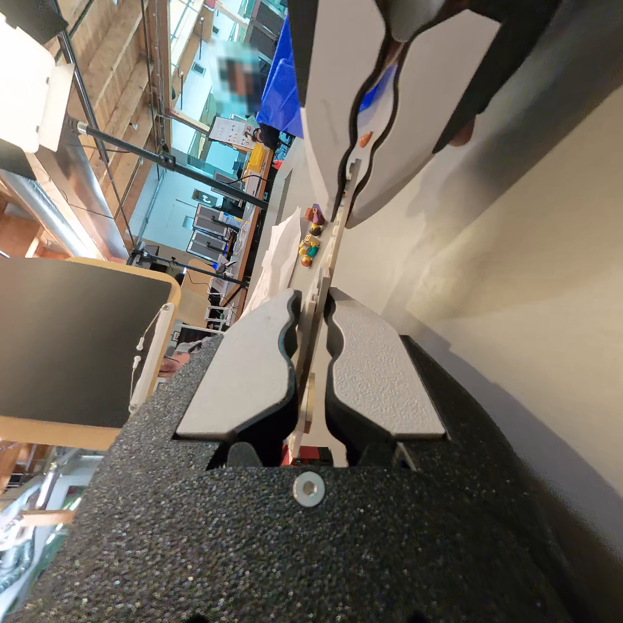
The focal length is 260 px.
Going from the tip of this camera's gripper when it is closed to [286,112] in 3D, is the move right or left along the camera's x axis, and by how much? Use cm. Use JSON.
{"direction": "left", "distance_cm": 3.6}

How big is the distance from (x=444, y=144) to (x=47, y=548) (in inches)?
307.55

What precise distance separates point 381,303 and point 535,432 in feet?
0.36

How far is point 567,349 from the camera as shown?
3.50 inches

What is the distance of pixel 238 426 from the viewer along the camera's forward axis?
0.06 m

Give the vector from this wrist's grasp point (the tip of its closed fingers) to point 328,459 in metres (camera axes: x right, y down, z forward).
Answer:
(0.013, 0.114, 0.040)

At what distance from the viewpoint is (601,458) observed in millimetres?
76

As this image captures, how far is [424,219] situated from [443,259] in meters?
0.04

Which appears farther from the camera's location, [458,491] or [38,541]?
[38,541]

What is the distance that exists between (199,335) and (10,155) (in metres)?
1.89

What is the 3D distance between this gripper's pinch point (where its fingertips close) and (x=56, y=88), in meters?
0.81

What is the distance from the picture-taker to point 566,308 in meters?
0.09

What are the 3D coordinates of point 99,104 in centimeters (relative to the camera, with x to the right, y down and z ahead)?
(-365.1, -356.1, 450.7)

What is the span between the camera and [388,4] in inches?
4.14

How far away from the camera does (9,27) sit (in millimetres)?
481

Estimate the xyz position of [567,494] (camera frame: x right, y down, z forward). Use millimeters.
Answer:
(78, 56, 80)

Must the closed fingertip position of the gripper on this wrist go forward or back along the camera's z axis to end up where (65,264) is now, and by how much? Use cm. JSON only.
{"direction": "forward", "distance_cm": 37.1}

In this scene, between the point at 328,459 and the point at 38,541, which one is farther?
the point at 38,541

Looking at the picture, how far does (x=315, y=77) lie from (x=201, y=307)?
1939mm

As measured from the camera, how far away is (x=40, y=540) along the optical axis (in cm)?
460.2

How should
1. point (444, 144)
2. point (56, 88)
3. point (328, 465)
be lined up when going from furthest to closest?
point (56, 88)
point (328, 465)
point (444, 144)

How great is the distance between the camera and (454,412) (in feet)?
0.22

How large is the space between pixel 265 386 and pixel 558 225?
0.12 metres

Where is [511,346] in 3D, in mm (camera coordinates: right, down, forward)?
(80, 14, 104)

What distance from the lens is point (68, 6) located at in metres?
3.04

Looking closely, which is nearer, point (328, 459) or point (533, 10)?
point (533, 10)

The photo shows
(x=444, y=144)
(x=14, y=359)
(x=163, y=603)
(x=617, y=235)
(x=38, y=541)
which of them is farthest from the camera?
(x=38, y=541)
